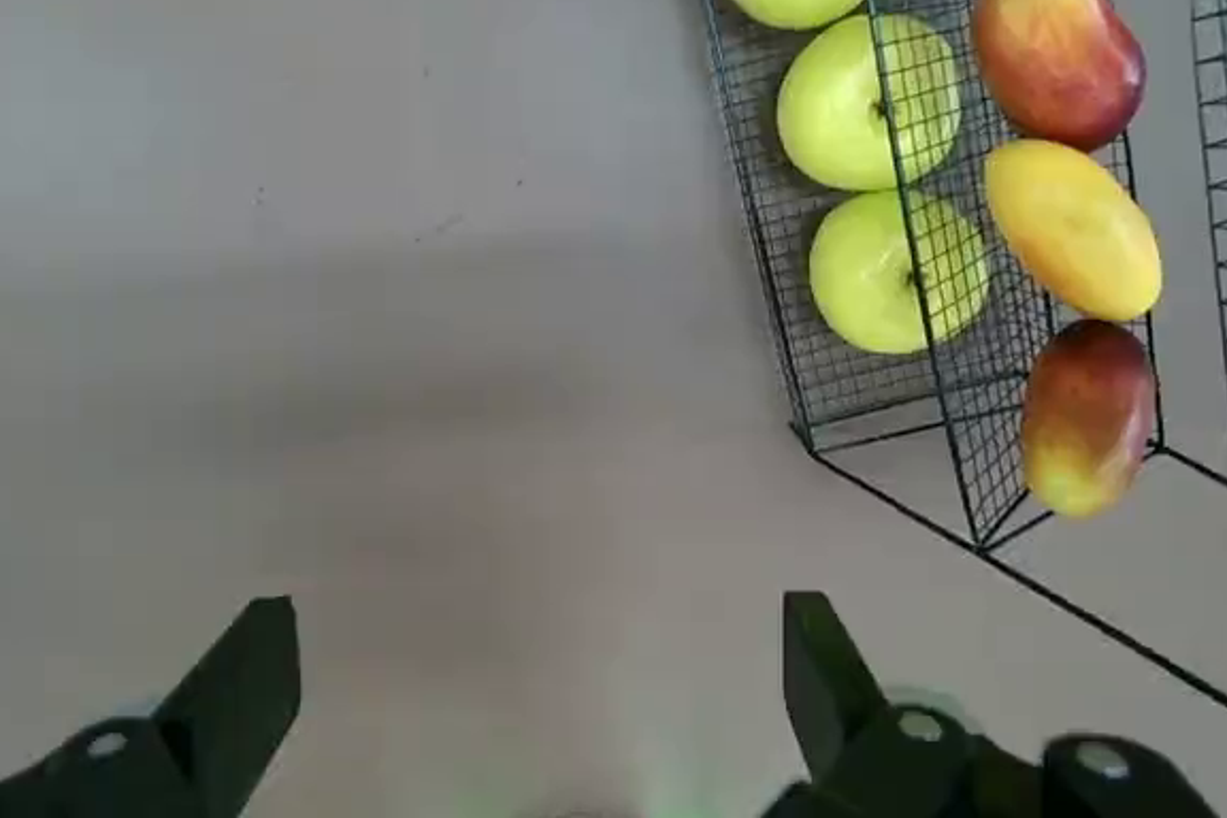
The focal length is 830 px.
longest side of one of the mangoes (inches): 4.4
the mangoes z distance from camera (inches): 15.2
